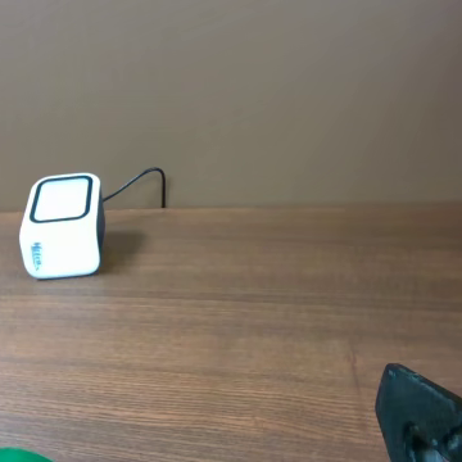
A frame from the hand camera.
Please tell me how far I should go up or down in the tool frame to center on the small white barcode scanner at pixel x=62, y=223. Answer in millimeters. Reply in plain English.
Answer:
The TCP, moving up or down in the gripper's own frame to center on the small white barcode scanner at pixel x=62, y=223, needs to go 119mm down.
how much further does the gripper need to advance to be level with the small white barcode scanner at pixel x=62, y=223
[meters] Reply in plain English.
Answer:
Along the tool axis, the small white barcode scanner at pixel x=62, y=223 sits beyond the tool tip by 0.359m.
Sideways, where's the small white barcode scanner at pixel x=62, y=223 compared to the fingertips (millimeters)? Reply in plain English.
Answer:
In the left-right direction, the small white barcode scanner at pixel x=62, y=223 is displaced from the claw by 133mm to the left.
